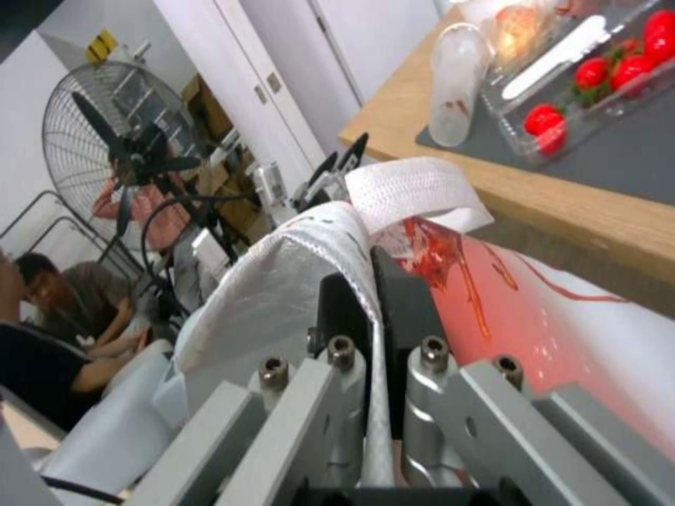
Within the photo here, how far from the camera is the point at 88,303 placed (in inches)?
77.19

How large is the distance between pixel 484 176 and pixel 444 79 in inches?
5.49

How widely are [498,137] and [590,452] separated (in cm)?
43.5

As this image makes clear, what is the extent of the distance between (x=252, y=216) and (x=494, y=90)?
3.346 metres

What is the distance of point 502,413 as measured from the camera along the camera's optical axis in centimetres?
6.8

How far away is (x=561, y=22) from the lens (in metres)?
0.465

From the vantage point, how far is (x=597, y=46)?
1.243 ft

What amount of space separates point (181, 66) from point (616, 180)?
5009mm

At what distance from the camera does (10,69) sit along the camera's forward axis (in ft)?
8.704

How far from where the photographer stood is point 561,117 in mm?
352

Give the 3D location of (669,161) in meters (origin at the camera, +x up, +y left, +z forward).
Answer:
(0.058, -0.269, 0.274)

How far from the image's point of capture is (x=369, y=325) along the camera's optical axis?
0.107 meters

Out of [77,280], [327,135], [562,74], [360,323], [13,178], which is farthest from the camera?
[13,178]

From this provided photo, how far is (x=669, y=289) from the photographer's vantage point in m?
0.238

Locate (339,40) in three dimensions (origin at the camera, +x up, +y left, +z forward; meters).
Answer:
(0.574, -0.003, 1.204)

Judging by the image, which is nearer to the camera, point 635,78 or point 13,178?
point 635,78

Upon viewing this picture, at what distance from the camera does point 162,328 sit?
2083mm

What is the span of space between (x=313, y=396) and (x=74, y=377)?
1.596 metres

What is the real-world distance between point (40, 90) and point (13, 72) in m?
0.172

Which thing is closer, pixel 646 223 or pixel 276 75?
pixel 646 223

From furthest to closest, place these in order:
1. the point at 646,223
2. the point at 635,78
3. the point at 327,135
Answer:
the point at 327,135 → the point at 635,78 → the point at 646,223

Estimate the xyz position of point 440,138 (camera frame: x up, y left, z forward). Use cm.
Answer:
(12.7, -14.8, 49.1)

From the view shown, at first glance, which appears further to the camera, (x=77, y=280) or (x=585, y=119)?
(x=77, y=280)
